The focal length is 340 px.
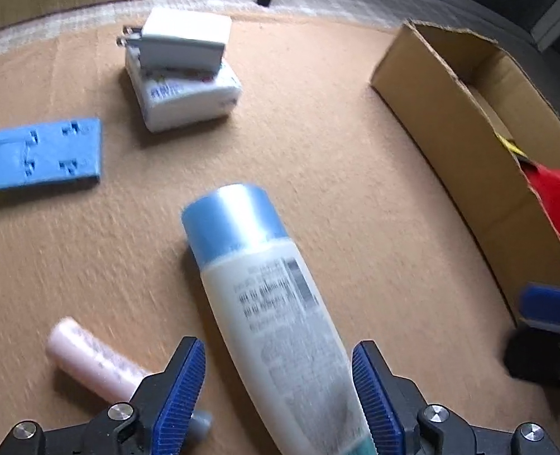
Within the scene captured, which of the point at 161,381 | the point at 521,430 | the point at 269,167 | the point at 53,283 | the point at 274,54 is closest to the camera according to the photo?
the point at 521,430

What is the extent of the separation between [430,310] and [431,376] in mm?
36

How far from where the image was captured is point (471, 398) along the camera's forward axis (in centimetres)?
14.8

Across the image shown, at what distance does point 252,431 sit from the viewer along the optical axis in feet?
0.443

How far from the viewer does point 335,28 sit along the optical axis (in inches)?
11.94

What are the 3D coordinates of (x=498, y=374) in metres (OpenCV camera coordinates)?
(0.126, 0.082, 0.155)

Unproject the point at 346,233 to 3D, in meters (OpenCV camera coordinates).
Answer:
(0.037, 0.003, 0.188)

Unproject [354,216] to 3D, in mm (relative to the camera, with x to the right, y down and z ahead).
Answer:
(43, -6, 194)

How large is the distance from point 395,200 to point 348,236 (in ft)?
0.140

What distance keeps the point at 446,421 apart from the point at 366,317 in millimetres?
98

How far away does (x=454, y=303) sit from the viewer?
0.570ft

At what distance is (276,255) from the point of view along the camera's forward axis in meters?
0.141

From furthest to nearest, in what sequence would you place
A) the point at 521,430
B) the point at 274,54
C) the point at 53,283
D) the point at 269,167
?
the point at 274,54 > the point at 269,167 > the point at 53,283 > the point at 521,430

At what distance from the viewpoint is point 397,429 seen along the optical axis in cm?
7.1

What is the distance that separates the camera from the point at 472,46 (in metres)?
0.276

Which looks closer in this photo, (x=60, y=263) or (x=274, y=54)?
(x=60, y=263)

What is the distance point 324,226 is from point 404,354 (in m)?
0.082

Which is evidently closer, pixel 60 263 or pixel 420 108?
pixel 60 263

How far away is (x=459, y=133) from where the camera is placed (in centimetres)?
20.0

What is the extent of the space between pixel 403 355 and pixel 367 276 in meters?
0.046

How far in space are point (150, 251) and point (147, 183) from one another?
0.040 metres

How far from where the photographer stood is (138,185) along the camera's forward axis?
6.87 inches

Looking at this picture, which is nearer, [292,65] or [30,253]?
[30,253]
